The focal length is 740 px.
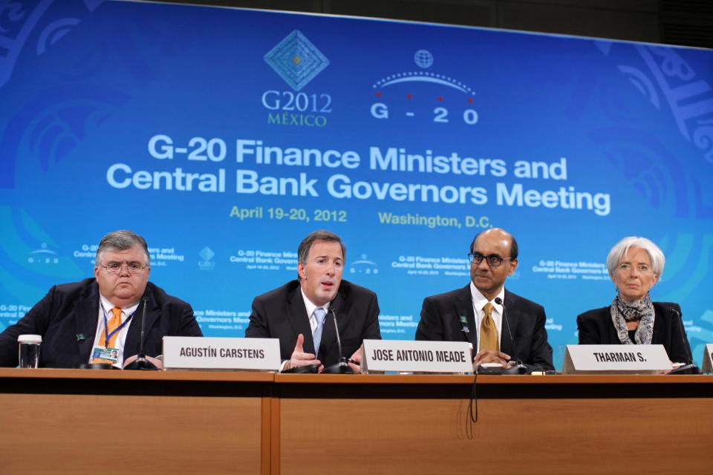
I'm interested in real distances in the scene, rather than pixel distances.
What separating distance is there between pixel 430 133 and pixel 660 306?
1.53m

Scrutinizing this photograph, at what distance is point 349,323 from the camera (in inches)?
126

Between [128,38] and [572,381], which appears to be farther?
[128,38]

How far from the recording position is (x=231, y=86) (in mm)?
3992

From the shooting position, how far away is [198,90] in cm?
395

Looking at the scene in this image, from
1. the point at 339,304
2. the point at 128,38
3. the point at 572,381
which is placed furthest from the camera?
the point at 128,38

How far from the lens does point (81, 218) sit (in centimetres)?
372

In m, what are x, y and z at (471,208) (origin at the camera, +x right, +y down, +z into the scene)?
(0.64, -0.16, 4.12)

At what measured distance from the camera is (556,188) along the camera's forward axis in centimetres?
423

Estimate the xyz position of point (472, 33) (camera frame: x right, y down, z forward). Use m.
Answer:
(0.68, -1.20, 4.33)

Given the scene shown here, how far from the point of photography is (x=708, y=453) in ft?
7.18

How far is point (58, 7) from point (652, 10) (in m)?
3.82

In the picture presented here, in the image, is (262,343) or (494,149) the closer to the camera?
(262,343)

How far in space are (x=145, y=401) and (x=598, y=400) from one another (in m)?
1.28

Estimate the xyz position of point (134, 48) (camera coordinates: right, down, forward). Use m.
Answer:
(-1.18, -1.00, 3.91)

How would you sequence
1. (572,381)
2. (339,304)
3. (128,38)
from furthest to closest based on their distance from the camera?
1. (128,38)
2. (339,304)
3. (572,381)

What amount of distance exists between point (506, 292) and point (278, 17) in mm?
1990

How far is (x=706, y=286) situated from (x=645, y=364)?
7.40 feet

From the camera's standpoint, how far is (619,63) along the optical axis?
4.44m

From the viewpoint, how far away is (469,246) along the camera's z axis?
4102 millimetres

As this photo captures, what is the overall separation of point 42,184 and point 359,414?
2.44 metres

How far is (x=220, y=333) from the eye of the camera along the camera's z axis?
3795 millimetres

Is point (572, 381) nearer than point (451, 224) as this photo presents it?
Yes
